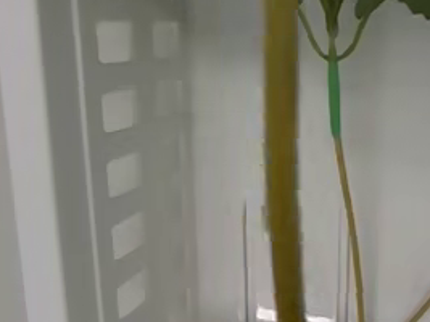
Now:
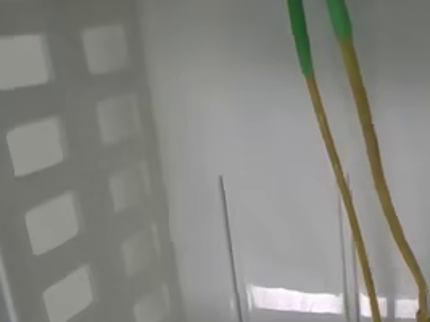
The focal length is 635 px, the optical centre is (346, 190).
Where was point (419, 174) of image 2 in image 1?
[405, 214]
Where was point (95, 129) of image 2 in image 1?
[157, 162]
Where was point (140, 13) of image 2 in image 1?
[192, 70]
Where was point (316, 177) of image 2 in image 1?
[323, 211]
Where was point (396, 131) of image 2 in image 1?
[390, 180]
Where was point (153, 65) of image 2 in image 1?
[198, 112]
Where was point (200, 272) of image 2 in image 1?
[217, 282]
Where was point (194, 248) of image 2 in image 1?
[214, 262]
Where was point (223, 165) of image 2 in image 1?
[247, 195]
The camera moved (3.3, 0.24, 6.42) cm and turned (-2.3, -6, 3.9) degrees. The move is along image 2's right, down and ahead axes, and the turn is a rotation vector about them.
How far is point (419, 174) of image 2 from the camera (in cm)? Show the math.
Match in image 1: (405, 214)
Lens distortion: small
Corrected for the turn = (405, 214) rotated by (2.3, 6, -3.9) degrees = (474, 182)
Shift in x = 474 - 419 = 55 px
Pixels from centre = 474 - 346 = 128 px
Depth = (focal length · move right - pixels from centre · move ahead) / shift = (635 · 3.3 - 128 · 6.42) / 55 = (2095.5 - 821.76) / 55 = 1273.74 / 55 = 23.2 cm
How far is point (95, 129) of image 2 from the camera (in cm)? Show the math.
Match in image 1: (157, 162)
Lens distortion: small
Corrected for the turn = (157, 162) rotated by (2.3, 6, -3.9) degrees = (225, 148)
Shift in x = 225 - 95 = 130 px
Pixels from centre = 225 - 346 = -121 px
Depth = (focal length · move right - pixels from centre · move ahead) / shift = (635 · 3.3 - (-121) · 6.42) / 130 = (2095.5 - (-776.82)) / 130 = 2872.32 / 130 = 22.1 cm
